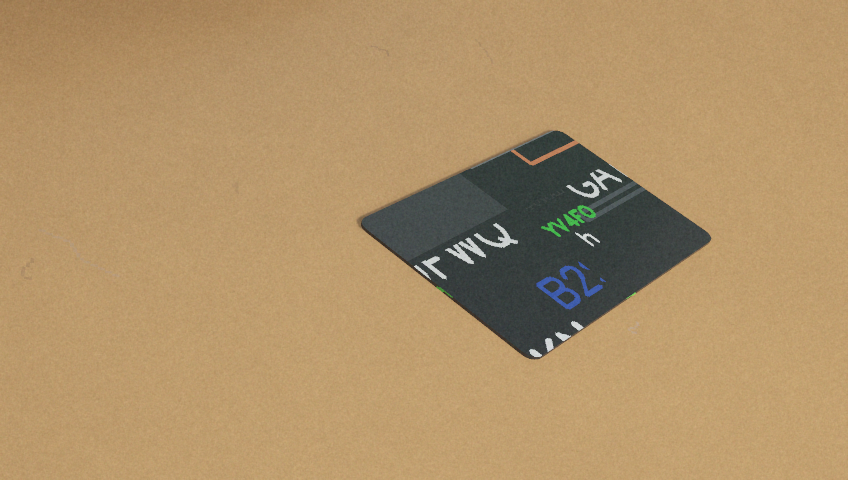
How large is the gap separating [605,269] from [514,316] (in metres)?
0.036

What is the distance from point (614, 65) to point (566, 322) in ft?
0.447

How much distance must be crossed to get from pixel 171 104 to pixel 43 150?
0.039 meters

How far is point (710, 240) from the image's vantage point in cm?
34.8

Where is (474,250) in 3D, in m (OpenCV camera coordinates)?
(0.012, 0.002, 0.313)

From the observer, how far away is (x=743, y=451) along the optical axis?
28.6 centimetres

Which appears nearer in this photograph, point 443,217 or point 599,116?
point 443,217

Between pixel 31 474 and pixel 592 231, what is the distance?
0.524 feet

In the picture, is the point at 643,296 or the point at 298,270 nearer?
the point at 298,270

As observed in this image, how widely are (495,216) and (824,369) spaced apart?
8.7 centimetres

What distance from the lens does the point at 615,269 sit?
1.064 feet

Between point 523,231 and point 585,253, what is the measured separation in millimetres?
16

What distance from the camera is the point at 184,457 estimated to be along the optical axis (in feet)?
0.782

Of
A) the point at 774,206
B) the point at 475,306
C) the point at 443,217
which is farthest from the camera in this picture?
the point at 774,206

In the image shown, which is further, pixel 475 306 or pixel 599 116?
pixel 599 116

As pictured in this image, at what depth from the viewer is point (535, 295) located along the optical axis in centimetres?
30.6

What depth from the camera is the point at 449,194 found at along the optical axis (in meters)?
0.328

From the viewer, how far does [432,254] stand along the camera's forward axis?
307 mm

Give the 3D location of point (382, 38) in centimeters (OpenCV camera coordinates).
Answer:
(-1.2, -5.8, 38.2)

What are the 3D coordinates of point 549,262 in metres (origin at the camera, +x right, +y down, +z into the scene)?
(0.030, 0.005, 0.318)

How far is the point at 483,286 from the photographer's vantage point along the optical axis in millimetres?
303

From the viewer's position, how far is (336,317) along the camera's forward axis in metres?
0.281

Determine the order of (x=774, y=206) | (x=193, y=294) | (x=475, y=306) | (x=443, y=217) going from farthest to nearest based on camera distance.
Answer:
(x=774, y=206) → (x=443, y=217) → (x=475, y=306) → (x=193, y=294)
